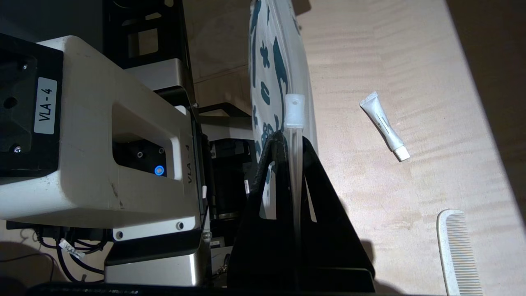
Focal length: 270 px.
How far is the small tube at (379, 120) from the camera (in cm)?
27.0
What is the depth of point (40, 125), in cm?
17.2
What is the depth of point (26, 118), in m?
0.168
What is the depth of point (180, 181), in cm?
36.0
